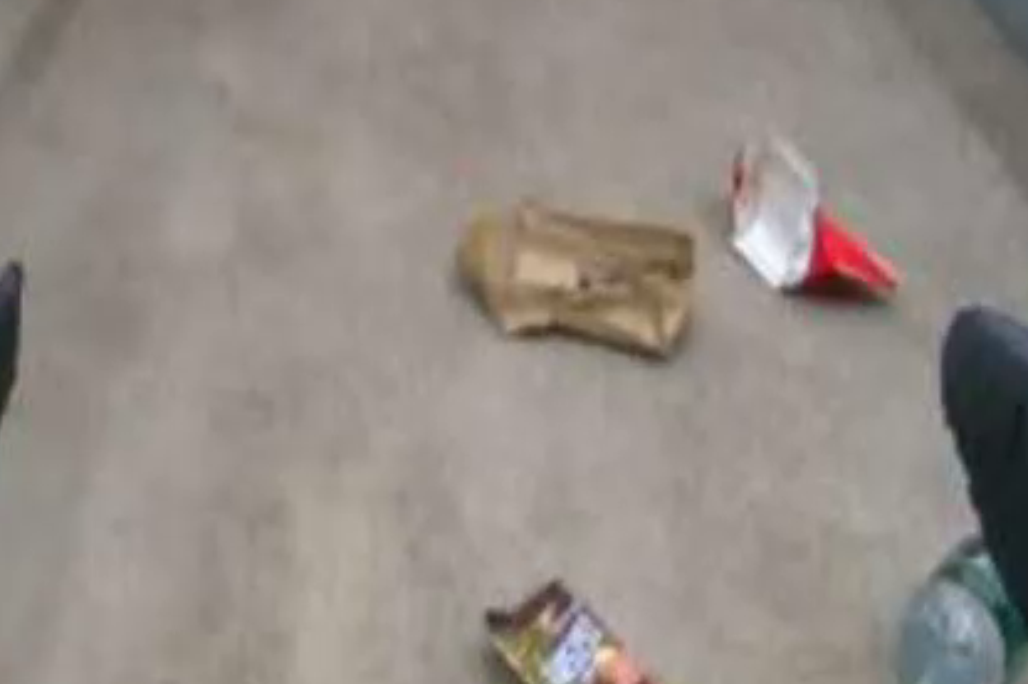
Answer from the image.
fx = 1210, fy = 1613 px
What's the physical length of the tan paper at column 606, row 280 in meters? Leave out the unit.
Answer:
0.178
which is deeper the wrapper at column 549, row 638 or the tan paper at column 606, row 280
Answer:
tan paper
